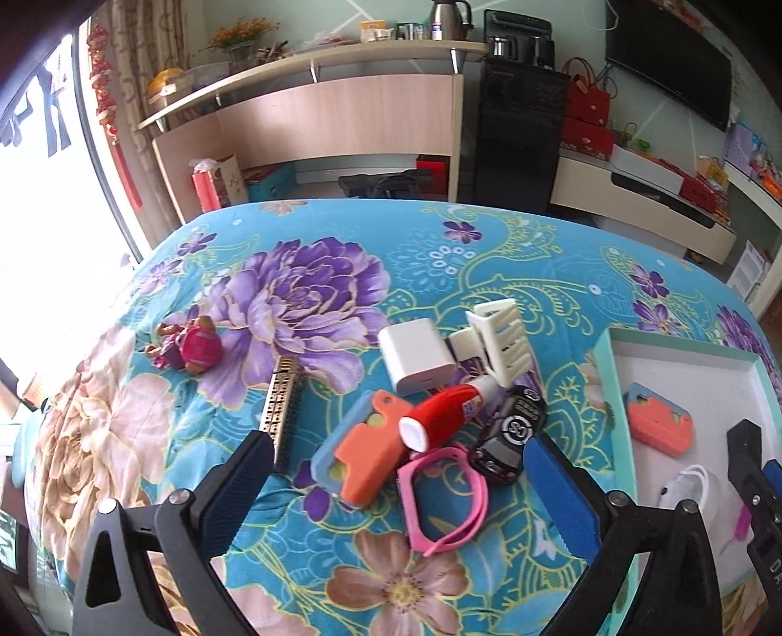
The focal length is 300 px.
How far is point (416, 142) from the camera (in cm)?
112.7
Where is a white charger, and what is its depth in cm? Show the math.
Position in the image: (416, 357)
Edge pixels: (406, 321), (428, 389)
Span in the image = √((428 − 406)² + (389 − 321)²) = 71 px
Real span ≈ 4.9 cm
Distance = focal length × real span / span in the image = 300 × 4.9 / 71 = 20.7 cm
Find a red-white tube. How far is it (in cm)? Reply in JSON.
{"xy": [440, 411], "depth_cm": 15.9}
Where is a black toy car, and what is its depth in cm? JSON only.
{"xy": [513, 431], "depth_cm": 14.9}
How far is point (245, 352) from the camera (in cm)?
22.9
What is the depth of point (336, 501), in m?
0.156
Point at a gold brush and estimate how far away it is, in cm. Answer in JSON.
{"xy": [284, 406], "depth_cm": 17.7}
